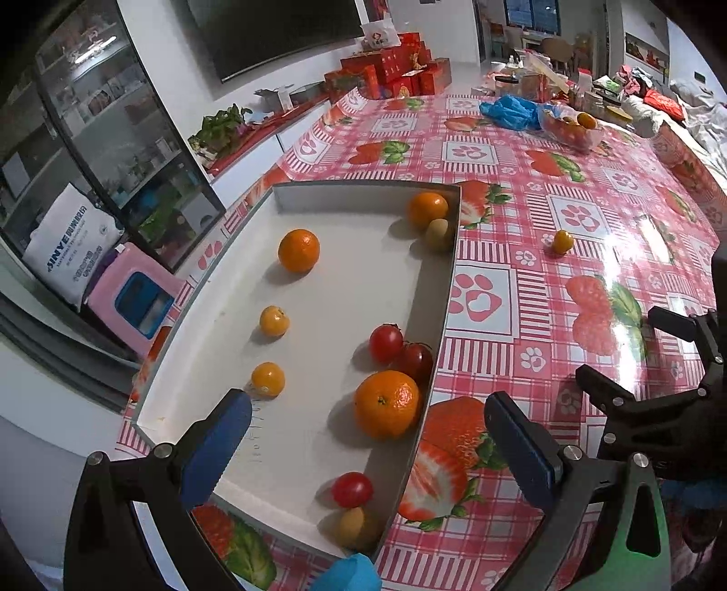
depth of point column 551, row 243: 218 millimetres
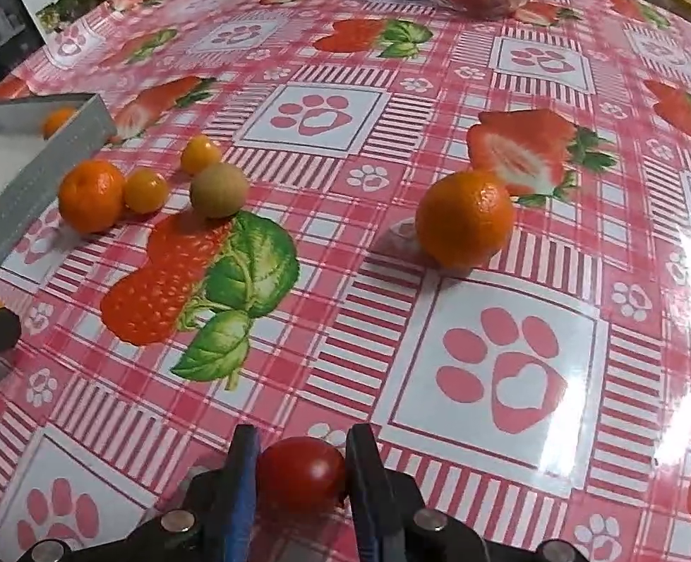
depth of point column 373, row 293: 165 millimetres
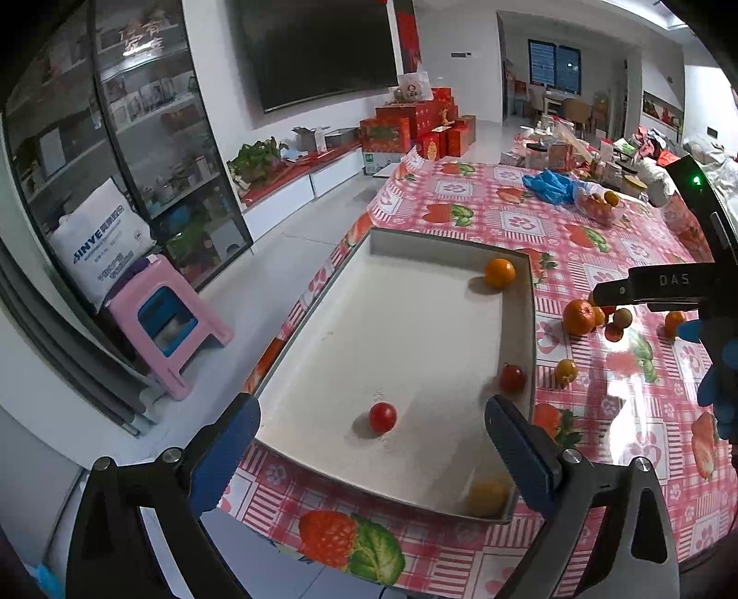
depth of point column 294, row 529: 167 millimetres
